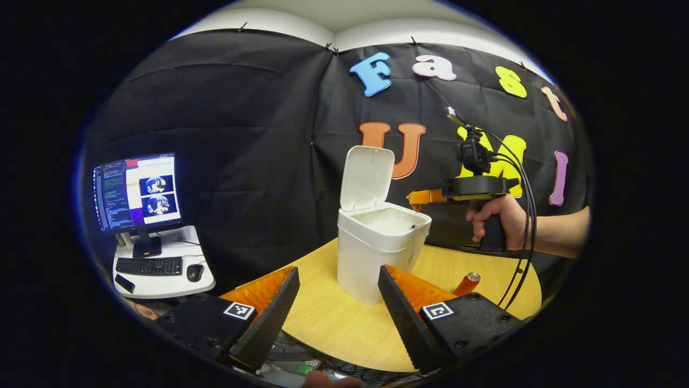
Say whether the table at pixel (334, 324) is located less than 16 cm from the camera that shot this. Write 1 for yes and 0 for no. 0
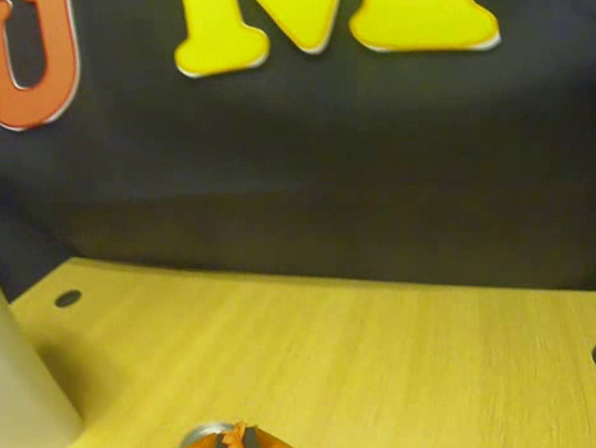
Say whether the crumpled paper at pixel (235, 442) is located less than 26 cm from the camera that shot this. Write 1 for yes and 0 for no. 1
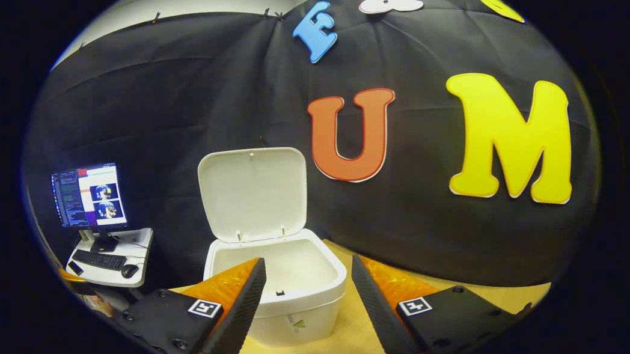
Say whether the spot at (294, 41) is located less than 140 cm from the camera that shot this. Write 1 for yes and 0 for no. 1
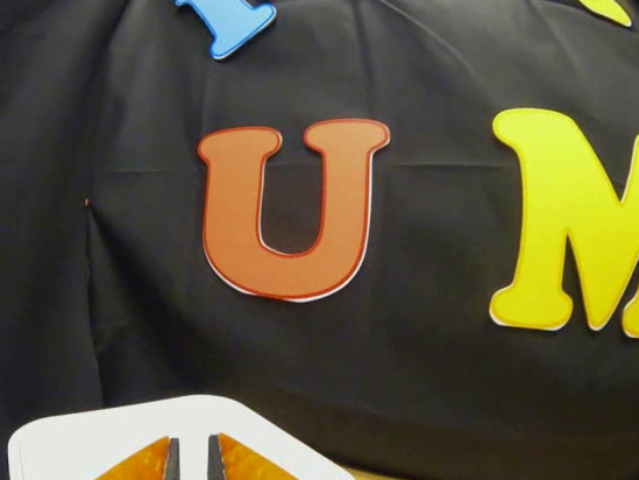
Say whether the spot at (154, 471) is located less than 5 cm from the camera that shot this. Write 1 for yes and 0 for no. 0
